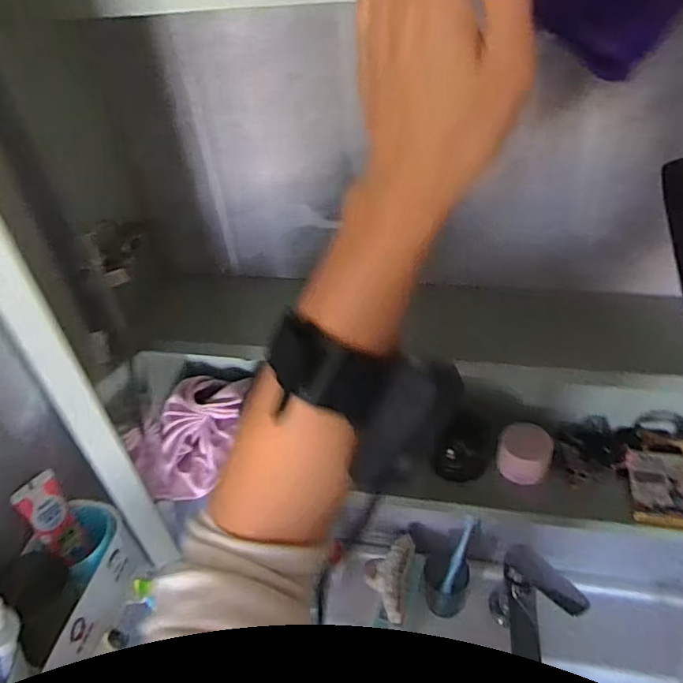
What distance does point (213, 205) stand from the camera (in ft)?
1.74

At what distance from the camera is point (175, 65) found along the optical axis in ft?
1.48

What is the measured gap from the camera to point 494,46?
0.22 m

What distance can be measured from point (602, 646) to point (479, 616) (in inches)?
6.50

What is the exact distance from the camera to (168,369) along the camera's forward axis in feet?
2.06

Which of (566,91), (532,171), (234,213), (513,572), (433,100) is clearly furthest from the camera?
(513,572)

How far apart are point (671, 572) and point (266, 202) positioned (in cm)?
72.6

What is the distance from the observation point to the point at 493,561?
2.659ft

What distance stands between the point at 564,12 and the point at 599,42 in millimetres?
24

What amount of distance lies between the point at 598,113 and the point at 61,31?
0.41 m

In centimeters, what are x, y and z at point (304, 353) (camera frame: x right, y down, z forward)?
(-1.8, 0.6, 26.5)

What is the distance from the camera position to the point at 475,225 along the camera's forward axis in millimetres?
489

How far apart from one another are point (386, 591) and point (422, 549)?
0.309 ft

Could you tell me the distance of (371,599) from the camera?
790mm

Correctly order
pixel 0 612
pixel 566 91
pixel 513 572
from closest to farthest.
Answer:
1. pixel 0 612
2. pixel 566 91
3. pixel 513 572

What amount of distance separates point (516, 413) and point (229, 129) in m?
0.39

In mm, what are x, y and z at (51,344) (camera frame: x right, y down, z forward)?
(-130, 1, 249)

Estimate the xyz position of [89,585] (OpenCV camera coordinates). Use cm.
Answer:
(-21.0, 20.4, 46.2)

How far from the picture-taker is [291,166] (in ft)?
1.58

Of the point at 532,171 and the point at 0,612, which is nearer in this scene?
the point at 0,612

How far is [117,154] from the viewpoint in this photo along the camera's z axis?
1.656ft

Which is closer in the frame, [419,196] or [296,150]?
[419,196]

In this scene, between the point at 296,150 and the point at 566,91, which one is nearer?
the point at 566,91
